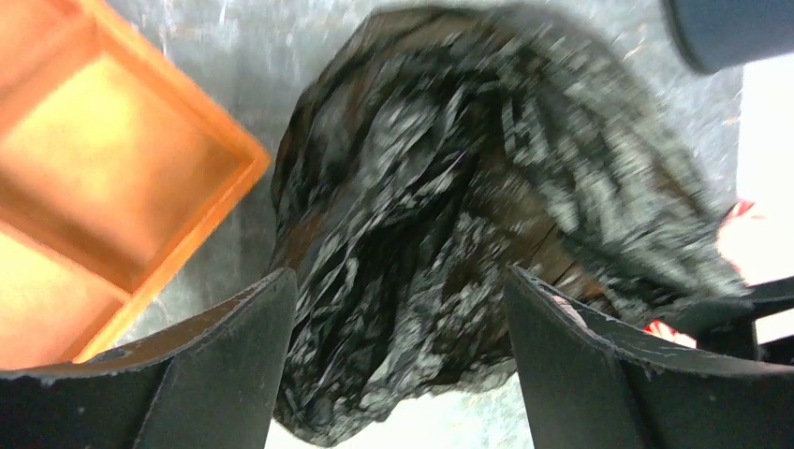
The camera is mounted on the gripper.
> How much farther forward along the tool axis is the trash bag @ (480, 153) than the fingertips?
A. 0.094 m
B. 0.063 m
B
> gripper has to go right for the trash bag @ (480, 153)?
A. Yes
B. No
A
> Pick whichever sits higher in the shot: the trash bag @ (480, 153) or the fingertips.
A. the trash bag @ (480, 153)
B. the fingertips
A
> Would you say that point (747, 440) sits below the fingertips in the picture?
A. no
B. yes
B
